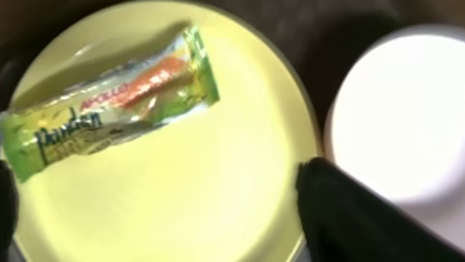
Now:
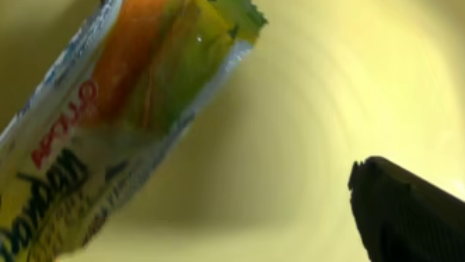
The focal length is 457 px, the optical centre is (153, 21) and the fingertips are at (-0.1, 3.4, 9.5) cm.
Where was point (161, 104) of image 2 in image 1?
[154, 112]
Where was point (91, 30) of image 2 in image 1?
[142, 62]
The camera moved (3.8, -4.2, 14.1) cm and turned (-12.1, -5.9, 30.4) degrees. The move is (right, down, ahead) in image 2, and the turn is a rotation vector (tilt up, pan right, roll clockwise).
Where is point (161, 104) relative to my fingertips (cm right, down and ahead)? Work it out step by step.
Same point in image 1: (154, 112)
Lens distortion: small
Corrected for the turn = (154, 112) rotated by (12.1, 5.9, -30.4) degrees = (220, -6)
Shift in y = -6 - 104 = -110 px
Pixels from centre = -6 - 21 = -27 px
Depth = (focal length * move down - pixels from centre * move ahead) / shift = (457 * (-4.2) - (-27) * 14.1) / (-110) = (-1919.4 - (-380.7)) / (-110) = -1538.7 / (-110) = 14.0 cm
Right of the camera = (x - centre x) * depth / focal length = (161 - 153) * 14.0 / 457 = 0.2 cm
Down from the camera = (y - centre y) * depth / focal length = (104 - 21) * 14.0 / 457 = 2.5 cm
From the fingertips = (right, down, depth) - fingertips = (0.2, 2.5, 14.0) - (-0.1, 3.4, 9.5) = (0.3, -0.9, 4.5) cm
Would closing now pinch that exact spot? no
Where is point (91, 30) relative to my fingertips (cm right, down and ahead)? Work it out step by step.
Same point in image 1: (142, 62)
Lens distortion: small
Corrected for the turn = (142, 62) rotated by (12.1, 5.9, -30.4) degrees = (184, -43)
Shift in x = 184 - 91 = 93 px
Pixels from centre = 184 - 153 = 31 px
Depth = (focal length * move right - pixels from centre * move ahead) / shift = (457 * 3.8 - 31 * 14.1) / 93 = (1736.6 - 437.1) / 93 = 1299.5 / 93 = 14.0 cm
Right of the camera = (x - centre x) * depth / focal length = (91 - 153) * 14.0 / 457 = -1.9 cm
Down from the camera = (y - centre y) * depth / focal length = (30 - 21) * 14.0 / 457 = 0.3 cm
From the fingertips = (right, down, depth) - fingertips = (-1.9, 0.3, 14.0) - (-0.1, 3.4, 9.5) = (-1.8, -3.1, 4.5) cm
Would closing now pinch that exact spot? no
